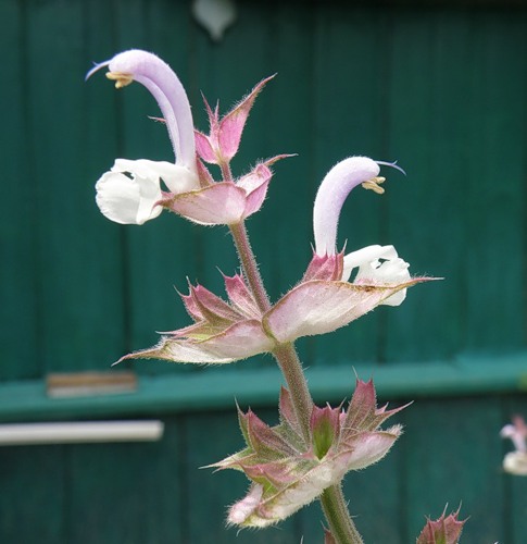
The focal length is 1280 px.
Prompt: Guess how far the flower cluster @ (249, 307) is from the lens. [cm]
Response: 18.8 cm

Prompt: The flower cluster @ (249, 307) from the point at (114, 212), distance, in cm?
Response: 2.4 cm

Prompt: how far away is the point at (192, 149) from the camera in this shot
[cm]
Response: 18.7 cm

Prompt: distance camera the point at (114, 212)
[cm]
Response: 18.8 cm

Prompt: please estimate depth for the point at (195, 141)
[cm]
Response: 18.9 cm

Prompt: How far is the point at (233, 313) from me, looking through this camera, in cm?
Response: 18.5 cm

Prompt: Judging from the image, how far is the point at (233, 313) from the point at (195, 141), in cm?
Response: 2.6 cm

